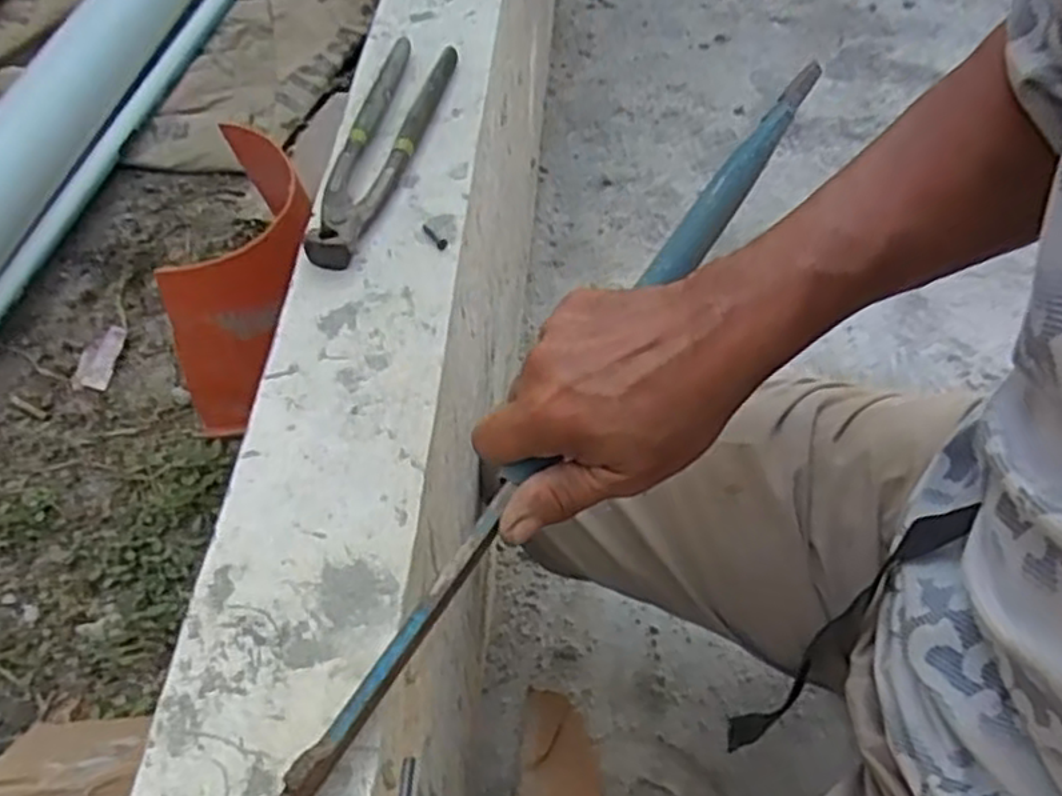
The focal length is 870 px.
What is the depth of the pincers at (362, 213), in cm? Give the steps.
Edges: (447, 46), (335, 270)
Real size ≈ 16.5 cm
Apparent size = √((447 − 335)² + (270 − 46)²) = 250 px
Distance from the camera = focal length × real size ÷ apparent size = 870 × 16.5 ÷ 250 = 57.4 cm
